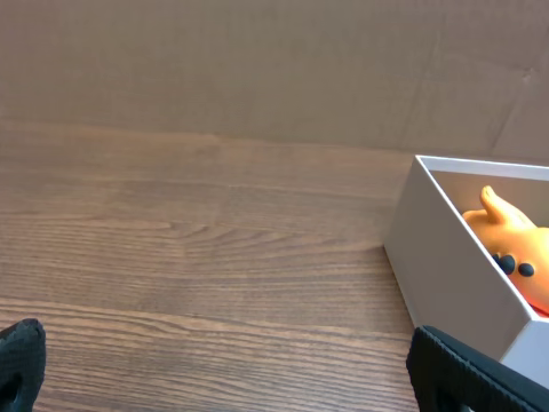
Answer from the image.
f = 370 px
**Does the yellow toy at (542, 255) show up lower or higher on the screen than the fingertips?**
higher

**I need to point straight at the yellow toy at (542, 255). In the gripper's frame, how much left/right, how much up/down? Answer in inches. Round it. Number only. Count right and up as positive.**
+8, -2

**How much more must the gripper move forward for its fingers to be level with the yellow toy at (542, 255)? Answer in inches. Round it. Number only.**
5

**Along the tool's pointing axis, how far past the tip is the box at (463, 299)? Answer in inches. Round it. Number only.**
4

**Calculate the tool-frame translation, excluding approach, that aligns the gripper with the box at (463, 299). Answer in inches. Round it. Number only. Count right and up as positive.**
+6, -3

